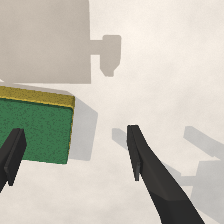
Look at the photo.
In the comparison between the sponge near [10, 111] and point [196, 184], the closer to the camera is the sponge near [10, 111].
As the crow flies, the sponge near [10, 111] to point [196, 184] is 0.220 m.
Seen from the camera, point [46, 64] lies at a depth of 0.208 m.
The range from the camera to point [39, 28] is 0.192 m.
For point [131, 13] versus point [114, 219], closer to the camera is point [131, 13].
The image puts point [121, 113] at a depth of 0.236 m.
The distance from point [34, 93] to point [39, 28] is 0.056 m.
